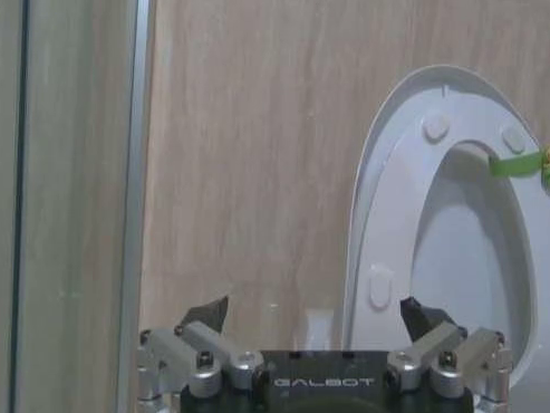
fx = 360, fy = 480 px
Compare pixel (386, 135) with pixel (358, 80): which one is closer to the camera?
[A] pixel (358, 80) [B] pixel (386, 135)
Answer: [B]
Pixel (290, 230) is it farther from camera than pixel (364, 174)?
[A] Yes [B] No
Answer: [A]
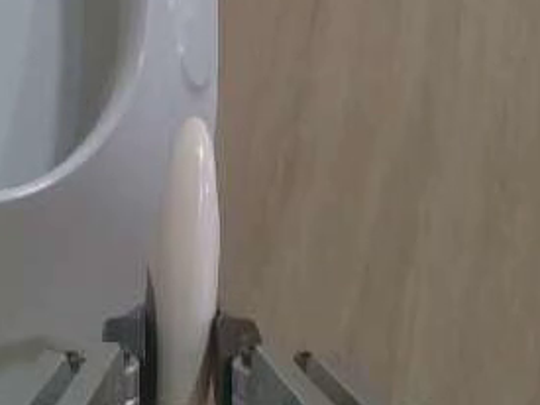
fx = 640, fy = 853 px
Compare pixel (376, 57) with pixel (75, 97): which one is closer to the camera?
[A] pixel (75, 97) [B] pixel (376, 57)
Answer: [A]
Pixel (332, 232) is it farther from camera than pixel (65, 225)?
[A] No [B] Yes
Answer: [B]
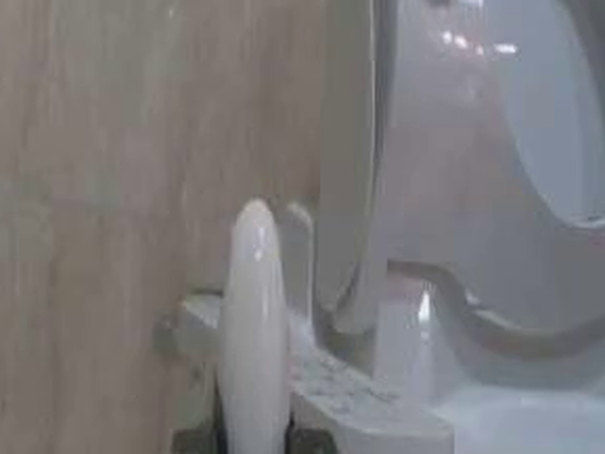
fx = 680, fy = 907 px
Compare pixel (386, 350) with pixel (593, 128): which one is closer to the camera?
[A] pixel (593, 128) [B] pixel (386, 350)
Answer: [B]
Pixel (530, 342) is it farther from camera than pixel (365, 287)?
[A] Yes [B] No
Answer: [A]
